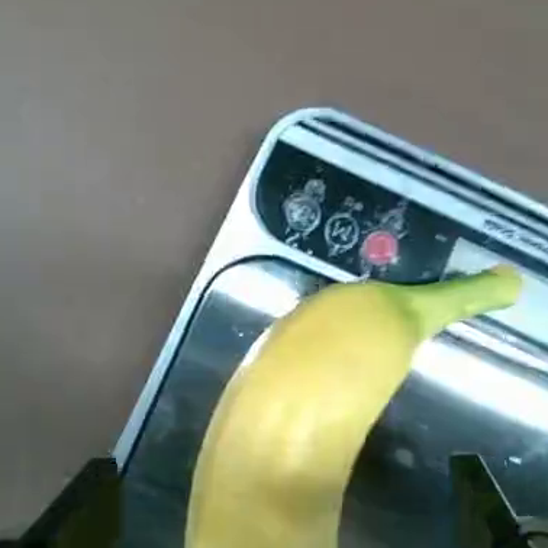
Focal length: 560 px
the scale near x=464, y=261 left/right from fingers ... right 0.06 meters
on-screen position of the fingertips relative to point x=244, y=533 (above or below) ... above
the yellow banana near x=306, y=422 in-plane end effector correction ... right 0.01 meters / up 0.02 meters
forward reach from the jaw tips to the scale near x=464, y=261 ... 0.05 meters
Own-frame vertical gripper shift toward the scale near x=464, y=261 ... up
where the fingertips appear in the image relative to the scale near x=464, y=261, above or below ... below
